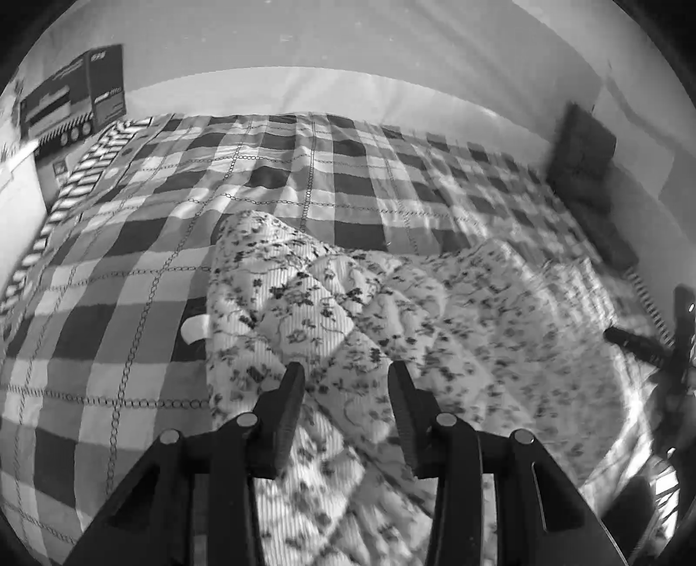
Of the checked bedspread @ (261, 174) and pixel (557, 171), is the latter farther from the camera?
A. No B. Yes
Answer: B
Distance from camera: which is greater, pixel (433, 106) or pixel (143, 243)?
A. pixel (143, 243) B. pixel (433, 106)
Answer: B
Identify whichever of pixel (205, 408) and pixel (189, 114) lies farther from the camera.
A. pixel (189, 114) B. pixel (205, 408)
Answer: A
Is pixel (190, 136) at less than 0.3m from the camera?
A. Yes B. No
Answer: B
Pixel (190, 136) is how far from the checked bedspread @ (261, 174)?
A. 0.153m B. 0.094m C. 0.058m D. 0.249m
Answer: D
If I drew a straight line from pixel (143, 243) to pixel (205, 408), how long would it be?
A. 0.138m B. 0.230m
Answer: B
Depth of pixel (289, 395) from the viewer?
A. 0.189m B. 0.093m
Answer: B
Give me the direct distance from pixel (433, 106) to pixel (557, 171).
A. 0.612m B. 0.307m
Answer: A
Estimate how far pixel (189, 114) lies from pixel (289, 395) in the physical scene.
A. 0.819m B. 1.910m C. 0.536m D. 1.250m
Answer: A
